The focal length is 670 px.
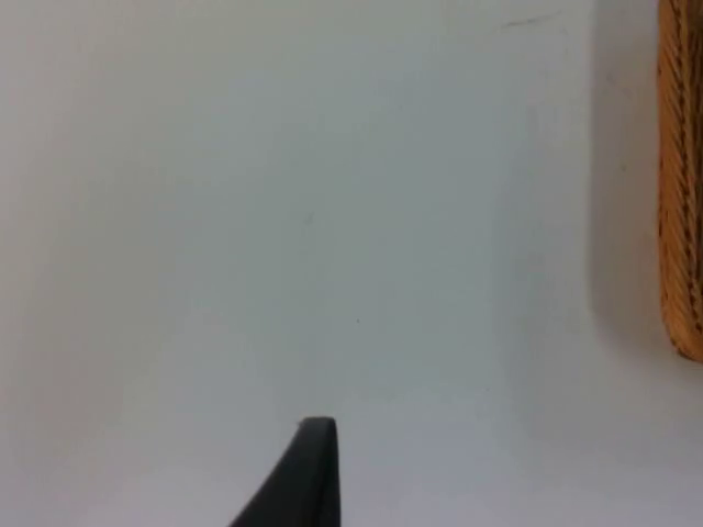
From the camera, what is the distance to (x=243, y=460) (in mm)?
377

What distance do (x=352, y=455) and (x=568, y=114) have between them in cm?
27.5

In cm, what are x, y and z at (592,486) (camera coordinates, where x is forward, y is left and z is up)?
(38.4, -13.4, -12.0)

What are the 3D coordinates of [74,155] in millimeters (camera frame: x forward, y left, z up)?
(436, 181, 77)

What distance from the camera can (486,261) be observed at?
0.428 metres

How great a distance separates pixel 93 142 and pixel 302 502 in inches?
15.13

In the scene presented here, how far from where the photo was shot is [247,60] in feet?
1.544

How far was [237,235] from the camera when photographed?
424 millimetres

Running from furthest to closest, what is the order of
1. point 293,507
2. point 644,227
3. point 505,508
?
point 644,227 > point 505,508 > point 293,507

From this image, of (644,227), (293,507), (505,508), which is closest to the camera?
(293,507)

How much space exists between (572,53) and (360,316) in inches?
9.96

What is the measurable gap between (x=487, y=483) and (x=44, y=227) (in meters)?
0.305

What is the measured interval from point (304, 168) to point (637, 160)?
0.225m

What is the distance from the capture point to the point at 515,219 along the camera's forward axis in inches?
17.30

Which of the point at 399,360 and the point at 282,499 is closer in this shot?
the point at 282,499

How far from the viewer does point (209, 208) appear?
42.9cm

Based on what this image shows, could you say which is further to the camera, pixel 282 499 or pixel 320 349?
pixel 320 349

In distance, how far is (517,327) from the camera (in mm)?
414

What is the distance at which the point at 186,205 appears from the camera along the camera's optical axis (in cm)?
42.9

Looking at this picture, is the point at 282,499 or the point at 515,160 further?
the point at 515,160

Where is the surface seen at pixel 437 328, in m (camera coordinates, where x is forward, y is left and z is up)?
(0.411, -0.050, -0.033)

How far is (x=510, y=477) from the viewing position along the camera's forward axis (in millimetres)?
383

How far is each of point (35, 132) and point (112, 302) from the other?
0.131 metres
